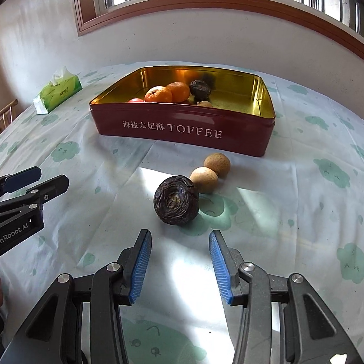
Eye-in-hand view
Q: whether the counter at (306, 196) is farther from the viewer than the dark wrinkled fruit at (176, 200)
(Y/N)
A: Y
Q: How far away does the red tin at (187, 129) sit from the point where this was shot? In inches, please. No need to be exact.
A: 7 inches
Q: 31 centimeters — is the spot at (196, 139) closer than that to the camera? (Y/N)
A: Y
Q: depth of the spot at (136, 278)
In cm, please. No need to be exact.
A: 7 centimeters
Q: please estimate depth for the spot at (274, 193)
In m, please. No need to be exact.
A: 0.15 meters
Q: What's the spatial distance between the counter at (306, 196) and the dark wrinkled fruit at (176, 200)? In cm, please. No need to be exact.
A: 14 centimeters
